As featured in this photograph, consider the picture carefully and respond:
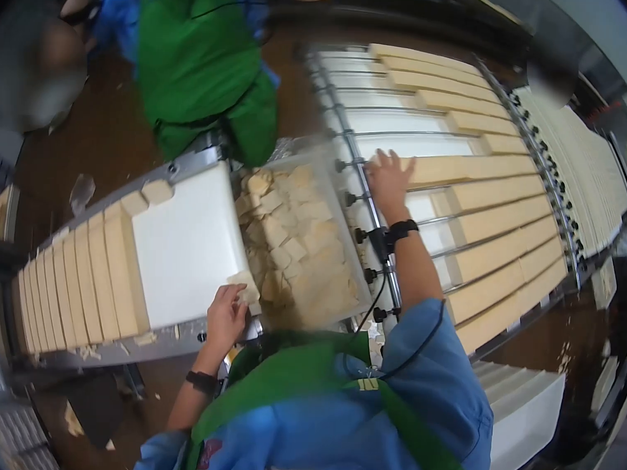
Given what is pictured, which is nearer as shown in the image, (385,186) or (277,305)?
(385,186)

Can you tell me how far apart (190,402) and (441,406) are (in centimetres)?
39.8

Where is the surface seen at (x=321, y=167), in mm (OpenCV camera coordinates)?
(33, -286, 1056)

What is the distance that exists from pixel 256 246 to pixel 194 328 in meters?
0.378

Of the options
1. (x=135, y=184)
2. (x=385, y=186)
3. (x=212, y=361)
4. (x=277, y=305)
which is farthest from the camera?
(x=277, y=305)

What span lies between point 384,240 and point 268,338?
1.174 ft

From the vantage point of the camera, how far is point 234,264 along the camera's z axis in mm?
631

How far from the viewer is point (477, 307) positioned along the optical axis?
0.545m

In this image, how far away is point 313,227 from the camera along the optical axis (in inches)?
38.54

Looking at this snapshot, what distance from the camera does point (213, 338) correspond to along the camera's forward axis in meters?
0.422

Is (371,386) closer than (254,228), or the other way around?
(371,386)

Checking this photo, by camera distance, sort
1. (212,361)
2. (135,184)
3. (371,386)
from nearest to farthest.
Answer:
1. (371,386)
2. (212,361)
3. (135,184)

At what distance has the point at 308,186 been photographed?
112.8 centimetres

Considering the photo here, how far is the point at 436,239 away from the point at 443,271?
0.089 metres

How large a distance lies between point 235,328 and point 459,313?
521 mm

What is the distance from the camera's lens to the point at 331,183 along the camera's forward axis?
98.9 centimetres

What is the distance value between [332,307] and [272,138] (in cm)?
68.3

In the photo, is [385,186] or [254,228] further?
[254,228]

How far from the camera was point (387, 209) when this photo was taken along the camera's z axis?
0.525 m

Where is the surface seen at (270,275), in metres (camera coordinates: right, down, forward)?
(-0.142, 0.134, 0.831)

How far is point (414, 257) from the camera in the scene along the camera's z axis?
17.32 inches

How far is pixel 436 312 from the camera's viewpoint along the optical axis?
0.325 m

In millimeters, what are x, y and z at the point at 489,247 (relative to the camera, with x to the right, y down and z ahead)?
(503, 32, 599)
